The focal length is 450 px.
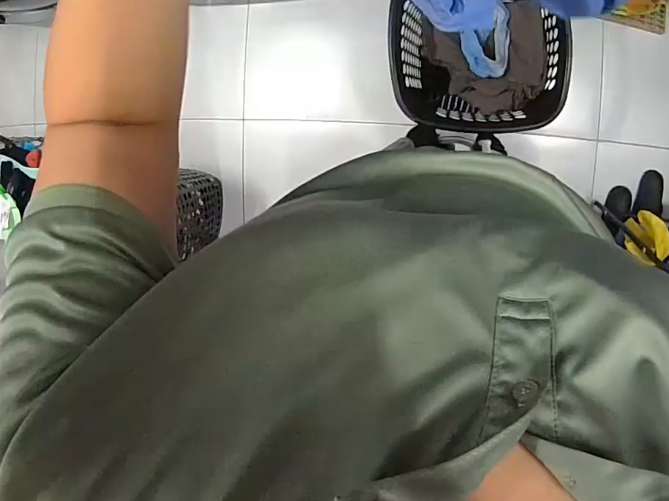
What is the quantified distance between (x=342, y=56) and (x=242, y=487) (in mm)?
1413

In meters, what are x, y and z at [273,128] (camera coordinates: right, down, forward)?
(-0.209, -0.404, 1.466)

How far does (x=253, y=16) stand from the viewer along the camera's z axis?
135.3 centimetres

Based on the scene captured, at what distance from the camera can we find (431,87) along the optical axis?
3.484 feet

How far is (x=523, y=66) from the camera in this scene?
0.939m

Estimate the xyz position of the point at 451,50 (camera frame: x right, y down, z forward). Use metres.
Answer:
(0.268, -0.468, 0.955)

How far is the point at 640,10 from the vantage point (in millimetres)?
992

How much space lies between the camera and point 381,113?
4.590 feet

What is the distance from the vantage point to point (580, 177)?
49.08 inches

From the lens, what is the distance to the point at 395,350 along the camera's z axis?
0.182 m

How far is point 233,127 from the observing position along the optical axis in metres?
1.497

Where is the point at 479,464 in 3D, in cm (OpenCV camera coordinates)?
(4.8, 7.6, 13.9)

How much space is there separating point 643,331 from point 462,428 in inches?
4.02

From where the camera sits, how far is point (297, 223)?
21.6cm

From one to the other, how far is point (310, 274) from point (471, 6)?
0.317 metres
